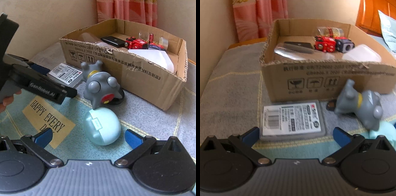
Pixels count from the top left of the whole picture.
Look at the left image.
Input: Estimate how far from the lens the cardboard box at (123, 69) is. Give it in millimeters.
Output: 172 mm.
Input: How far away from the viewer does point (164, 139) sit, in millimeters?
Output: 146 mm.
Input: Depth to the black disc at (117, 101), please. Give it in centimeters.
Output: 18.4 cm.
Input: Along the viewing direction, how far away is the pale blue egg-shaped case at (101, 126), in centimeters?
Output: 14.4 cm.
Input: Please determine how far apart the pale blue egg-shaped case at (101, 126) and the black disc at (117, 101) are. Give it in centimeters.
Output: 5.8 cm.
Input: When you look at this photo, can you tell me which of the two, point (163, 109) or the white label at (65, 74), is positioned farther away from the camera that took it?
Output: The white label at (65, 74).
